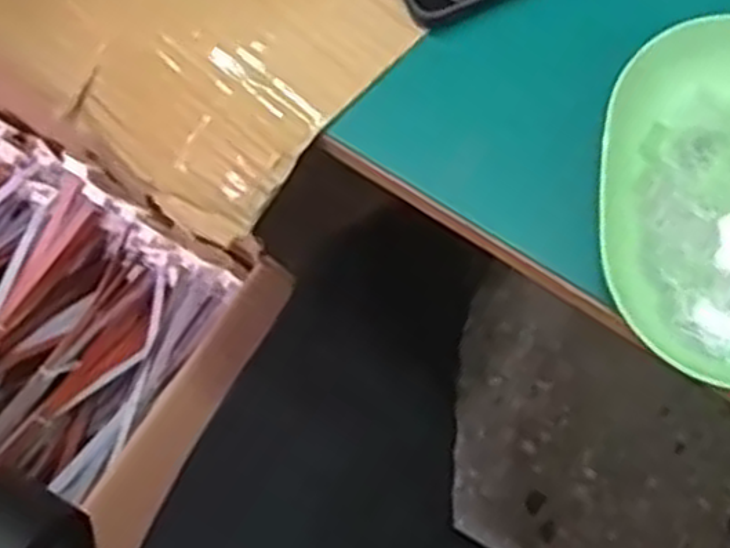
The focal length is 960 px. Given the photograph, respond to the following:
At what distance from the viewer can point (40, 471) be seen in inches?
39.28

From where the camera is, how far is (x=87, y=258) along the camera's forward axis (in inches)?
40.45

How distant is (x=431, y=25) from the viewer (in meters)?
0.387

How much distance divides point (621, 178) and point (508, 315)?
73.9 cm

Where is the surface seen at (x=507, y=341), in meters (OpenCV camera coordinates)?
(0.162, 0.075, 1.082)

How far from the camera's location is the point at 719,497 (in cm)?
101.6

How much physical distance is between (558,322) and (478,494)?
0.674 feet

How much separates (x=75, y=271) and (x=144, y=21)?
65.5 cm

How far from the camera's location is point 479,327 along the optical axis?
1.090 m

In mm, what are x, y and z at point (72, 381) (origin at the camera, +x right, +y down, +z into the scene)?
(-268, 95, 985)

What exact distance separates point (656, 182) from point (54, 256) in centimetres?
75.4

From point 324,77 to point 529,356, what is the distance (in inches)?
29.03

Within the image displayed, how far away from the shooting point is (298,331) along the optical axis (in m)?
0.643

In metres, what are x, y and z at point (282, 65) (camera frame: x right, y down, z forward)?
(-0.033, -0.085, 0.392)

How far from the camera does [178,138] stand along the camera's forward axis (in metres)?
0.402

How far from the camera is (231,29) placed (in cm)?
39.9

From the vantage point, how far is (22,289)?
3.245 ft

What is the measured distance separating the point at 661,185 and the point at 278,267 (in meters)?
0.513
